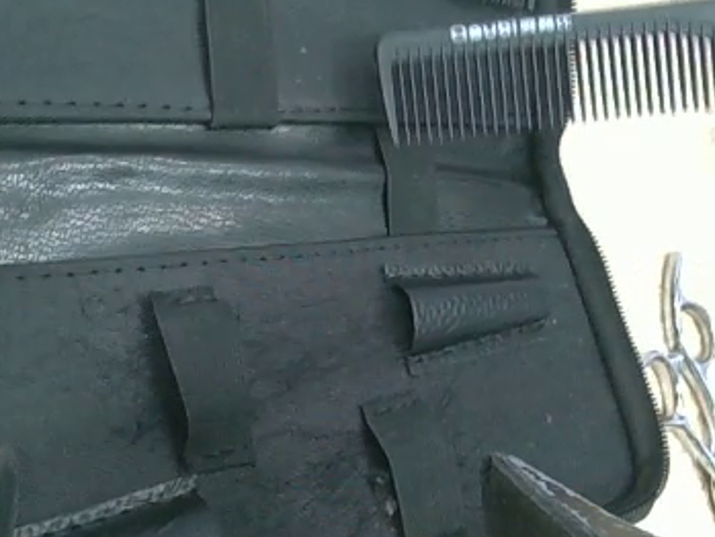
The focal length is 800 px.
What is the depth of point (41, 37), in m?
0.171
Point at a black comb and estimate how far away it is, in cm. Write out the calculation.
Position in the image: (552, 70)
Opposite edges: (653, 4), (665, 114)
Apparent size = √((665 - 653)² + (114 - 4)²) = 111 px
True size ≈ 2.8 cm
Depth = focal length × true size / apparent size = 800 × 2.8 / 111 = 20.2 cm
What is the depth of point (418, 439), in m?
0.201
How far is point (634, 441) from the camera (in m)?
0.237
